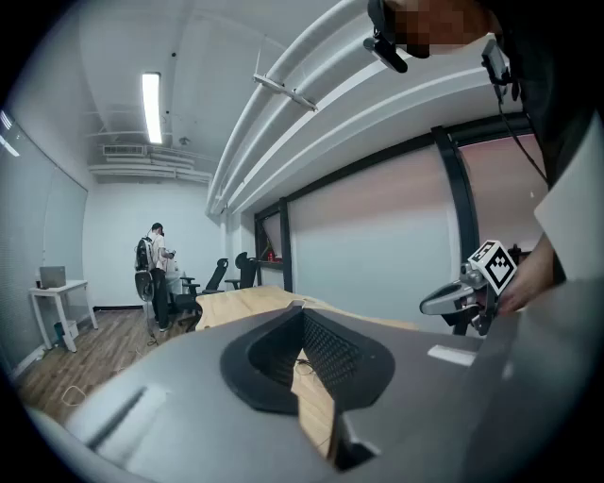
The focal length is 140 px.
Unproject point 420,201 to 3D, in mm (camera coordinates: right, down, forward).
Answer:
(791, -250, 762)

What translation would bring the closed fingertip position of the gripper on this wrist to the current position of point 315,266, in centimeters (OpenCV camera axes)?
(15.7, 24.9, 143.6)

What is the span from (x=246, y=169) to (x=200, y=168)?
2124 millimetres

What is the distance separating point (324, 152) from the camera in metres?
0.95

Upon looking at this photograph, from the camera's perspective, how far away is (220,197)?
2.25 meters

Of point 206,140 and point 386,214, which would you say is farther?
point 206,140

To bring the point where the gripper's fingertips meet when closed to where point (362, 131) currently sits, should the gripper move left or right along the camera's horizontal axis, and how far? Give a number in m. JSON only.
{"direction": "right", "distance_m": 0.377}

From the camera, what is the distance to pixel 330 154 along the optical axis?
0.97 meters

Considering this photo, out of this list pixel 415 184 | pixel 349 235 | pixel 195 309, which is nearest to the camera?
pixel 415 184

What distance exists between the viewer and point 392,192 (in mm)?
911

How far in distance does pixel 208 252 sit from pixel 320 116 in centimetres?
328.8

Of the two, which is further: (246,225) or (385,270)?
(246,225)

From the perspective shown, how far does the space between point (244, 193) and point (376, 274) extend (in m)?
2.13

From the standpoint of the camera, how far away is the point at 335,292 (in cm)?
134.0

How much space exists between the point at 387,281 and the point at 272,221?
1.92 meters

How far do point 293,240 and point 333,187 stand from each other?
84.0 cm

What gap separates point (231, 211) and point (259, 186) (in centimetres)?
142.2

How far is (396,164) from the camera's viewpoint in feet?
2.82

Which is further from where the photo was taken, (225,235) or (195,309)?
(225,235)

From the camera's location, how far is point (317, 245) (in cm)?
151.9

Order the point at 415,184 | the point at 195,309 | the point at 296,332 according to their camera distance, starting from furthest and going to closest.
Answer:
the point at 195,309
the point at 415,184
the point at 296,332

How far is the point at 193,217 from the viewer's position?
2.78m

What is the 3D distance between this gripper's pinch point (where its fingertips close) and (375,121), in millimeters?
1006

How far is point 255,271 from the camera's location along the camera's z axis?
1.79m

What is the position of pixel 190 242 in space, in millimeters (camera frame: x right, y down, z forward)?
(-2423, 84, 2672)

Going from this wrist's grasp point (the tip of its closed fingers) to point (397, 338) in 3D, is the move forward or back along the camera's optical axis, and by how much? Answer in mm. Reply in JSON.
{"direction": "back", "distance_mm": 55}

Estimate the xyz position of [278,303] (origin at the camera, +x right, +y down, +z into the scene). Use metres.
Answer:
(-0.159, 0.471, 0.983)
